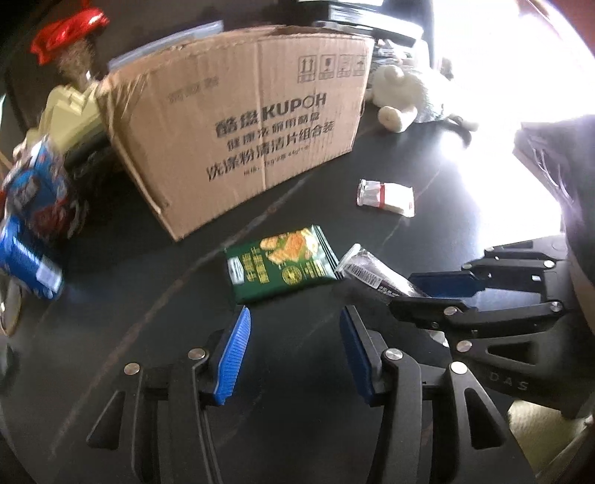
(1) If the gripper always grabs whichever remaining object is closest to the camera, would it grab the green cracker packet at (283, 263) later than the white plush toy?
Solution: no
(2) If a scanner moves across this frame left to right, which of the white plush toy or the green cracker packet at (283, 263) gets scanned earlier?
Solution: the green cracker packet
(3) If sunlight bounced off a mirror at the white plush toy and landed on the green cracker packet at (283, 263), which way in the frame would the reflected light travel, left or right?
Solution: left
(4) If the screen darkens row by row starting at the top, which of the green cracker packet at (283, 263) or the white plush toy goes dark first?
Solution: the white plush toy
